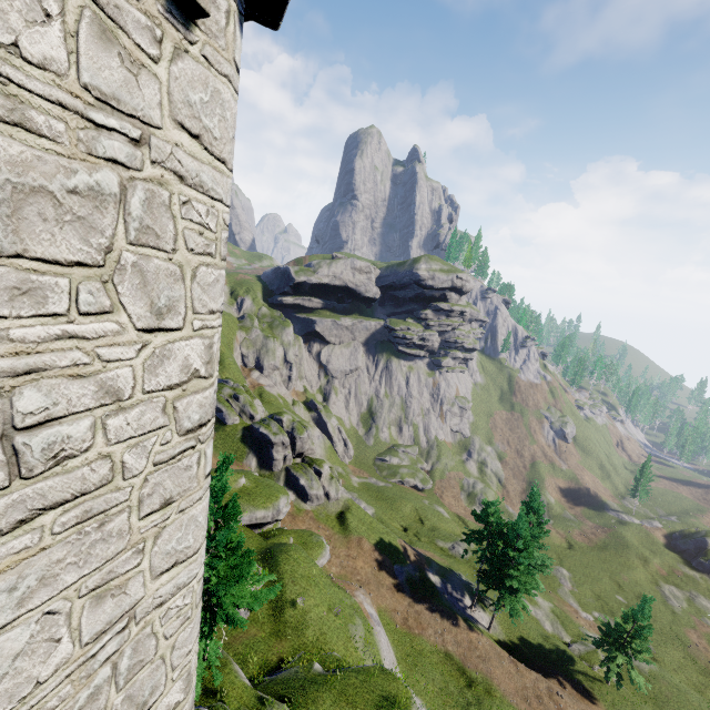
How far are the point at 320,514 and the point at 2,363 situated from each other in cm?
4168

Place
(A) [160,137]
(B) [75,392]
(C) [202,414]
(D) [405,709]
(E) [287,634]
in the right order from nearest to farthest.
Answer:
(B) [75,392]
(A) [160,137]
(C) [202,414]
(D) [405,709]
(E) [287,634]

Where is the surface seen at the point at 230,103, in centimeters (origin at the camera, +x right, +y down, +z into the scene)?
(-136, -274, 388)

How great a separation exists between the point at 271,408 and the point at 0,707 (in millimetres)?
55626

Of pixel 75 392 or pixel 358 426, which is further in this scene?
pixel 358 426

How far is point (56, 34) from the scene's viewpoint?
2371 mm

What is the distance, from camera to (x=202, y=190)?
373 cm

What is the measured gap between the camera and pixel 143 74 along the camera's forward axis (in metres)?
2.95

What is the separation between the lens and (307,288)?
77.2m

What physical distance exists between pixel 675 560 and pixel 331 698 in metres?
75.8

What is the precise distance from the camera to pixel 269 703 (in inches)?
533

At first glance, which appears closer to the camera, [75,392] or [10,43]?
[10,43]

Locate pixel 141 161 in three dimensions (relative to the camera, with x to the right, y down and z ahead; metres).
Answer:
(-1.85, -1.68, 3.07)

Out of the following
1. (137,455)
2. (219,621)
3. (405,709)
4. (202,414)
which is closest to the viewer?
(137,455)

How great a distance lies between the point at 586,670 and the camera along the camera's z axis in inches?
1362

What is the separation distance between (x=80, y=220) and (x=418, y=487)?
70108 millimetres

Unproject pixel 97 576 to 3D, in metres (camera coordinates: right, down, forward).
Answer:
(-2.53, 2.17, 3.48)

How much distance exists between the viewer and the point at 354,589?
92.1 ft

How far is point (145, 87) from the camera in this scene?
2.98 meters

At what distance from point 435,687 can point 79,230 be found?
3790 cm

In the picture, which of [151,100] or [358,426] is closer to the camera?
[151,100]

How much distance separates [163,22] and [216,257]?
2.02m

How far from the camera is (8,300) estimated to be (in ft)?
7.93
